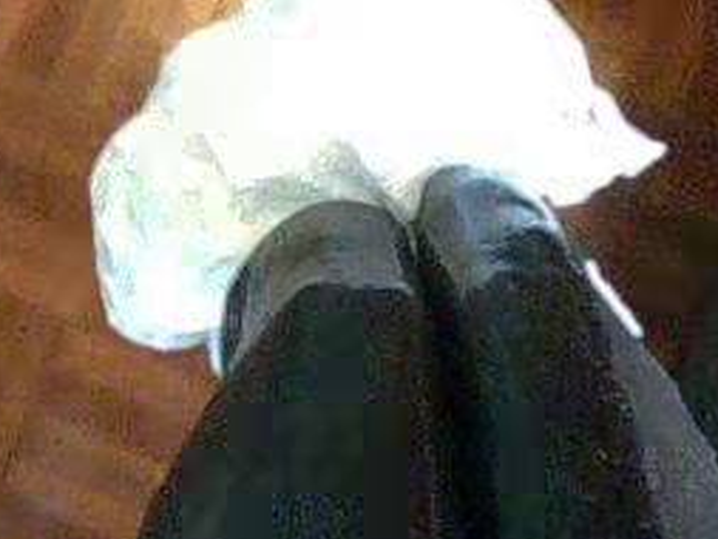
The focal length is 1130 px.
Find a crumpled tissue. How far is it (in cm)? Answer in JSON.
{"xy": [333, 103], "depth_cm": 10.5}
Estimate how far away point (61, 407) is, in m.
0.667
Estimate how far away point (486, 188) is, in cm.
9.2
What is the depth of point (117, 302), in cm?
10.7
